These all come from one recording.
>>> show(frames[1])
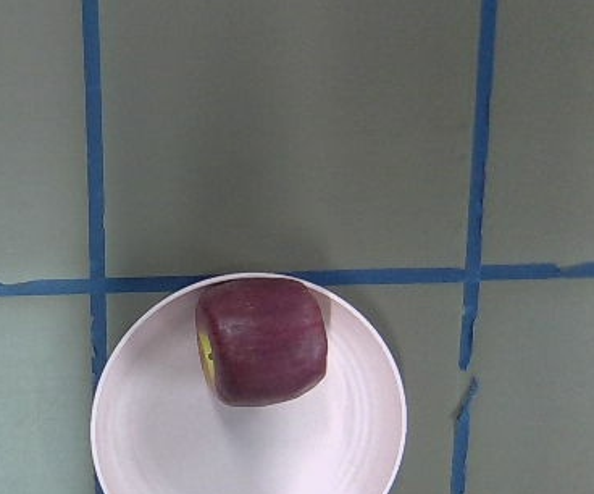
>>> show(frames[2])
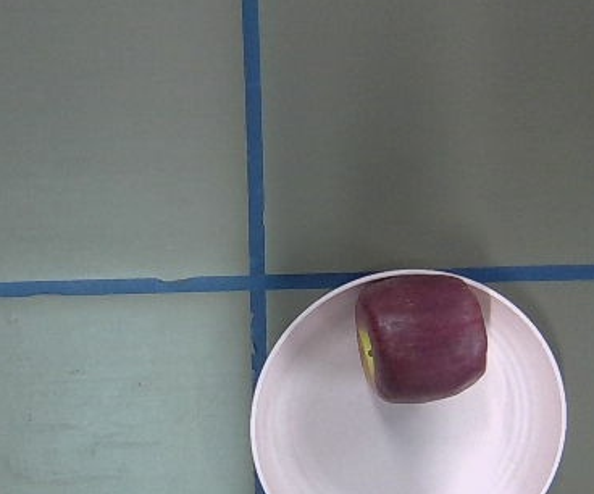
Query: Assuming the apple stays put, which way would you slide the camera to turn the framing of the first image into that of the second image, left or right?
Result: left
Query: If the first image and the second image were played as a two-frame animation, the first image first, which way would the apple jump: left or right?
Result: right
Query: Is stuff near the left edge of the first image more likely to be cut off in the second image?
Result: no
